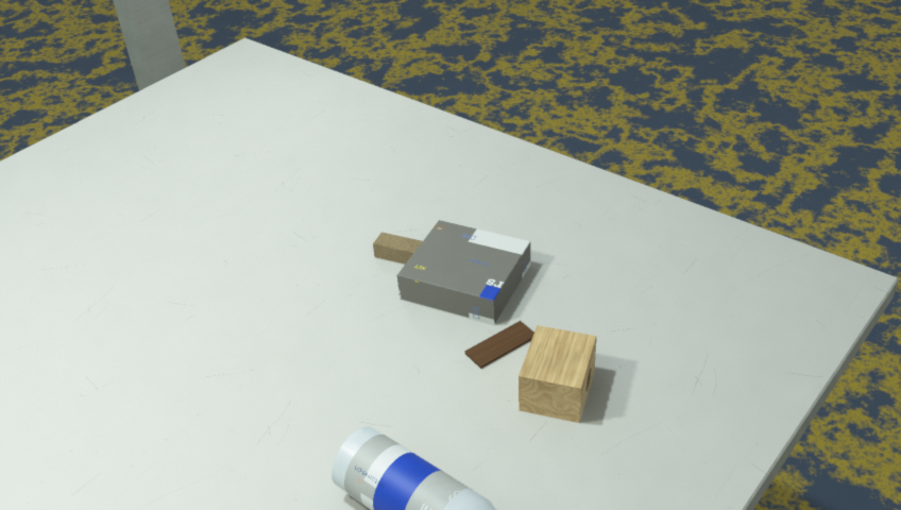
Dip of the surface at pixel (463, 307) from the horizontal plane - 90°
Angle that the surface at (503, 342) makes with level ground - 0°
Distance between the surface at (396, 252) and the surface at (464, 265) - 9 centimeters
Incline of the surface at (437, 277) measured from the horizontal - 0°
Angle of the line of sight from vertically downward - 51°
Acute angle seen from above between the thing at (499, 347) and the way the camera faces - 57°
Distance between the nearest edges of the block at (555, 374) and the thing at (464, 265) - 7 centimeters
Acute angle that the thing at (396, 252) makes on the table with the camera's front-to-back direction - 65°
